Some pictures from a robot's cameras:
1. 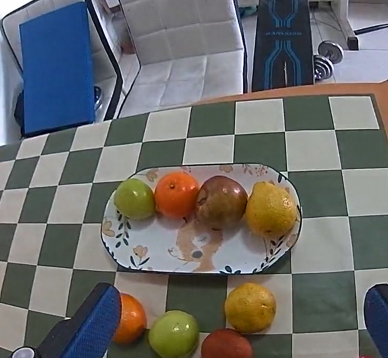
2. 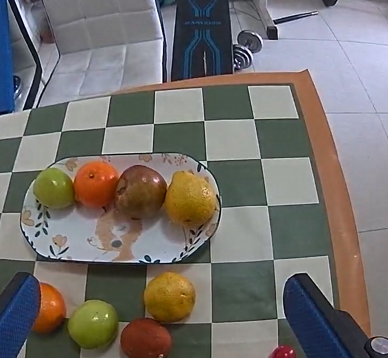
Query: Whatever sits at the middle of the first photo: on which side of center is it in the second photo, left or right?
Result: left
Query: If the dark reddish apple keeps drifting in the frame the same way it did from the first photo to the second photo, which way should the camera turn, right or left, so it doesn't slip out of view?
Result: left
